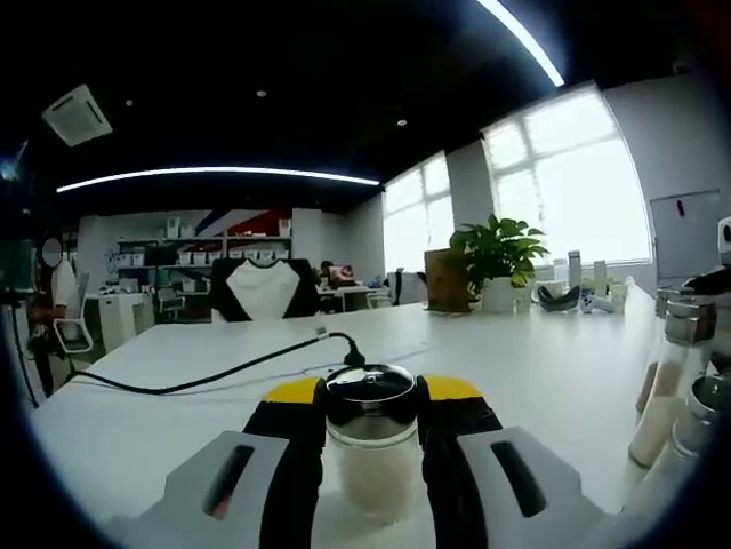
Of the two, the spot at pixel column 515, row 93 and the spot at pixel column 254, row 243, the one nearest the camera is the spot at pixel column 515, row 93.
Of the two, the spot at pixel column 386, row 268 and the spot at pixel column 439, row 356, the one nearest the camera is the spot at pixel column 439, row 356.
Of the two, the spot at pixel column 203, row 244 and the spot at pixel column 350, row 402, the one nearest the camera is the spot at pixel column 350, row 402.
